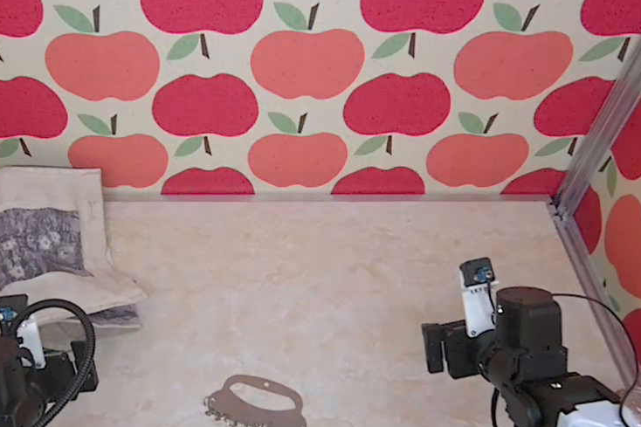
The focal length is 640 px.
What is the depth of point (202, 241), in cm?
118.1
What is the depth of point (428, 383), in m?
0.99
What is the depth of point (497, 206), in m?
1.24
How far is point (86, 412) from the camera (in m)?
0.96
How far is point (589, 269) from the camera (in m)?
1.19
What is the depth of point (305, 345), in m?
1.04
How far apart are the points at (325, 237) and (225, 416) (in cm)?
41.5
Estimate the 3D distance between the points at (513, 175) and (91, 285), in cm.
82.4
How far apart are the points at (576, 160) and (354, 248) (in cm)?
45.6
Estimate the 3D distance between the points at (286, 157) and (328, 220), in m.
0.14
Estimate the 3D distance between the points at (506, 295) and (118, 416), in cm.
56.7
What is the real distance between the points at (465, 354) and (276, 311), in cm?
35.1
